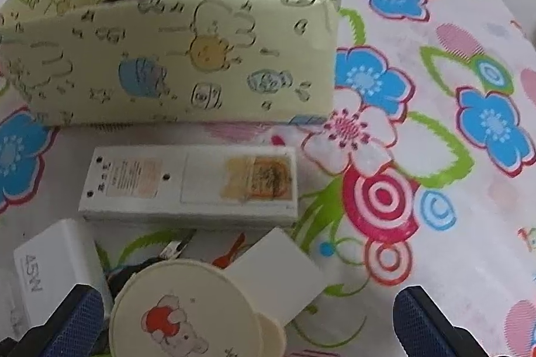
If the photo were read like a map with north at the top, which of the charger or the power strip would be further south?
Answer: the charger
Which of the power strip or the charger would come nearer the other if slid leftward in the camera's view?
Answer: the power strip
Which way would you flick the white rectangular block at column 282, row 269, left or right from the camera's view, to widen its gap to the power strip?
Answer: right
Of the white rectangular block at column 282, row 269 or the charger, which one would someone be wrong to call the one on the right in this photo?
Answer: the charger
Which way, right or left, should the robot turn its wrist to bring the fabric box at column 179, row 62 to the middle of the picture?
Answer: left
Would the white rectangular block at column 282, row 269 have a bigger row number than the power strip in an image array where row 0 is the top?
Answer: yes
